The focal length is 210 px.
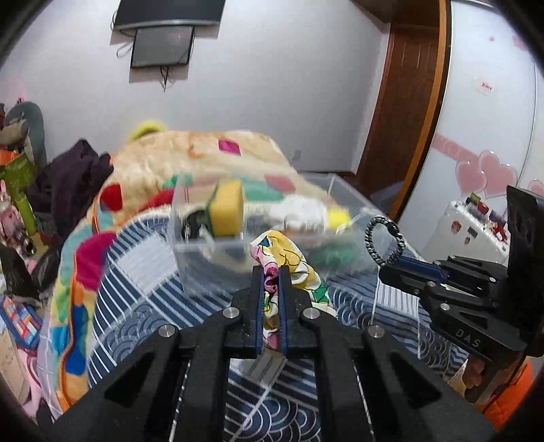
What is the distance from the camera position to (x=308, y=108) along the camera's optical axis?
163.3 centimetres

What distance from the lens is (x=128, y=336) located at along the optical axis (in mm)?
135

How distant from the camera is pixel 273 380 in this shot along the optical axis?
137 mm

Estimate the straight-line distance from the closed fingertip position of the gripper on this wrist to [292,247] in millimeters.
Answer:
22

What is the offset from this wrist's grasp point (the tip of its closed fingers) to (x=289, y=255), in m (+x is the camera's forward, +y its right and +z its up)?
(0.000, 0.011, 0.012)

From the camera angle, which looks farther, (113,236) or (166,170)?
(166,170)

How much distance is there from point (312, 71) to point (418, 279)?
1.843 m

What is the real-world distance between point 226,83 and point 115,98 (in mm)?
796

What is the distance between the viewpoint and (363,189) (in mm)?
2139

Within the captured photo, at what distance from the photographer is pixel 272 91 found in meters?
1.412

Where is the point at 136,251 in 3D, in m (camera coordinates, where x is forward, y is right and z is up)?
(0.220, -0.170, -0.040)

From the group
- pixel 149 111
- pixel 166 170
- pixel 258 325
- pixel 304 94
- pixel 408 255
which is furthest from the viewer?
pixel 304 94

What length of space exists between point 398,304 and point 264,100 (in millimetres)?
1604

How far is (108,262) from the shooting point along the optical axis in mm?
201

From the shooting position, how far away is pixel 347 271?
0.252 m

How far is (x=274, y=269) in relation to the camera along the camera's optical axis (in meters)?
0.111

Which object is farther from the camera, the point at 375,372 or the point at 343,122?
the point at 343,122

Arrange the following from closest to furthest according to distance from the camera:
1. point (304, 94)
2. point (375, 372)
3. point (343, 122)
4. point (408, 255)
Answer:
point (375, 372), point (408, 255), point (304, 94), point (343, 122)

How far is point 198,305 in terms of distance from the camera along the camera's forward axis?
0.184 m

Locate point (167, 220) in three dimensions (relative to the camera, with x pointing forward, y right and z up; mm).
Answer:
(287, -157, -1)

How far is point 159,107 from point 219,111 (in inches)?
17.31

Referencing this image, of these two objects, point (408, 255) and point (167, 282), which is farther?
point (408, 255)

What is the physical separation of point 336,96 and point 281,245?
2022mm

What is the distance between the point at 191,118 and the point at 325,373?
61.23 inches

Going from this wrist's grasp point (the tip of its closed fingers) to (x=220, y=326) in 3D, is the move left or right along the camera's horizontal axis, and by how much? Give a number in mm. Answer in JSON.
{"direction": "left", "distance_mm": 19}

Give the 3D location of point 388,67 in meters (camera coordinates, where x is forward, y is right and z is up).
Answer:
(1.504, 1.224, 1.607)

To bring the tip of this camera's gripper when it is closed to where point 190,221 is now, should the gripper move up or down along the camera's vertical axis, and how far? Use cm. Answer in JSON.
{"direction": "up", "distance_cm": 3.3}
